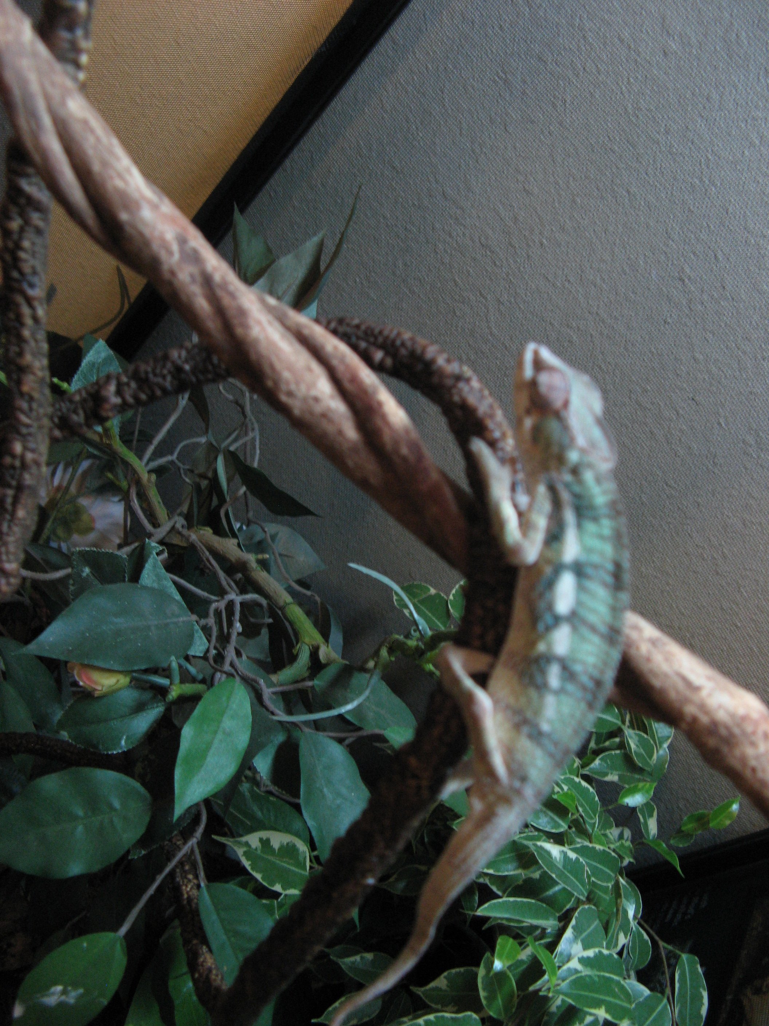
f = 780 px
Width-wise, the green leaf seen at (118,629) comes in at 3 cm.
